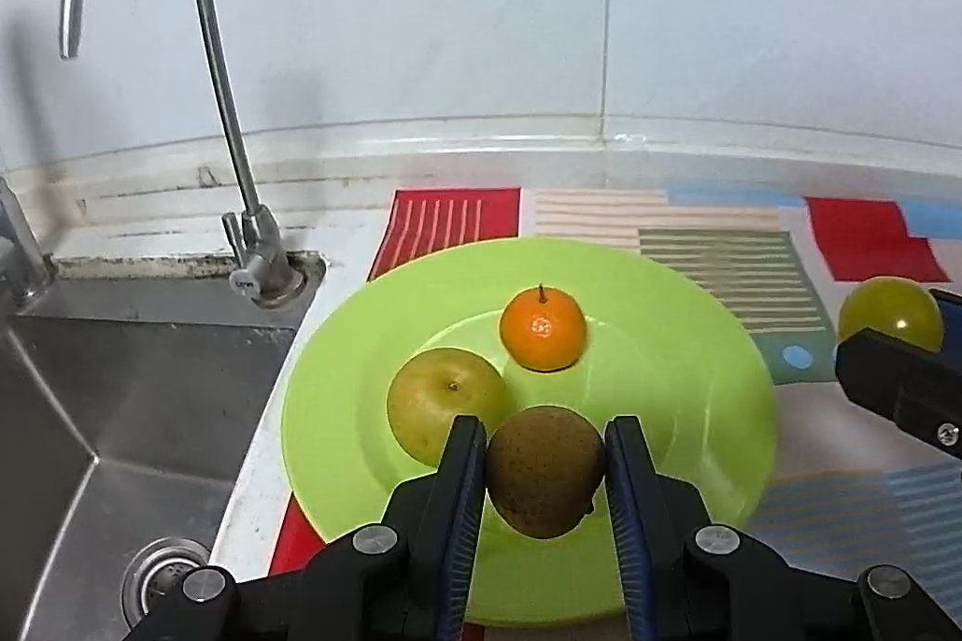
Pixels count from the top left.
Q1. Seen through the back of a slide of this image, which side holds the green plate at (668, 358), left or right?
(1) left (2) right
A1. 1

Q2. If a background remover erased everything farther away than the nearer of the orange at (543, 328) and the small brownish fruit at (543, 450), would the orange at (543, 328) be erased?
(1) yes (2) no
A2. 1

